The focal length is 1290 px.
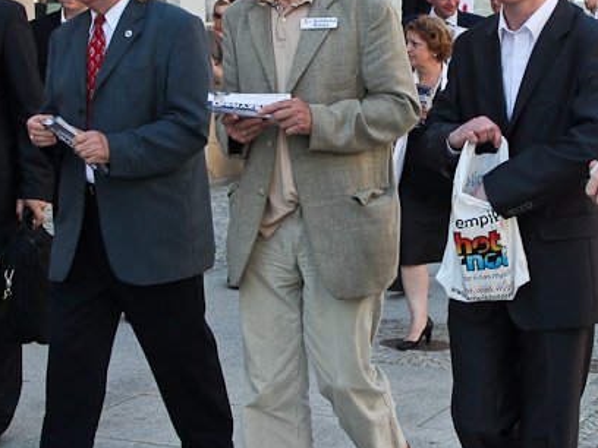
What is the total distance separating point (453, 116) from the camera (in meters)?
3.93

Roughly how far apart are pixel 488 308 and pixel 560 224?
0.32 metres

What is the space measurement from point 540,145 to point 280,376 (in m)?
1.12

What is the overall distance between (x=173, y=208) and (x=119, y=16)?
69 centimetres

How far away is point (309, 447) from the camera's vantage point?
413 cm

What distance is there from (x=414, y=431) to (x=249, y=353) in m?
1.59

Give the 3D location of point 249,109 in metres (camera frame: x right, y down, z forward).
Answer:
(-0.15, -0.34, 3.88)

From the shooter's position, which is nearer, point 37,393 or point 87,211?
point 87,211

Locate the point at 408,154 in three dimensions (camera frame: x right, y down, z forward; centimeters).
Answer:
(57, -36, 669)

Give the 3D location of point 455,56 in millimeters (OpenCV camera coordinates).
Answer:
(477, -513, 3921)

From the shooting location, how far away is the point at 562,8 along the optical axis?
379 centimetres

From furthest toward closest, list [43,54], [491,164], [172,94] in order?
[43,54], [172,94], [491,164]

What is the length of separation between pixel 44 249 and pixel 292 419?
5.07 ft

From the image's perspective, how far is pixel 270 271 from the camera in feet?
13.5

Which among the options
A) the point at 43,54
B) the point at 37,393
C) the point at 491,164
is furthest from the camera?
the point at 43,54

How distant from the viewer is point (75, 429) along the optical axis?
4.47 m

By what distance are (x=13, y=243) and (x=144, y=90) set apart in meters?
1.07

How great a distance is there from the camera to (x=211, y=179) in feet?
42.7

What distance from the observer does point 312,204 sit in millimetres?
4037

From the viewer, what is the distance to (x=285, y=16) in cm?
414

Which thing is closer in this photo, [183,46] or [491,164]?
[491,164]

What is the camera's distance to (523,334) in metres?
3.72

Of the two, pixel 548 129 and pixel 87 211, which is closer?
pixel 548 129
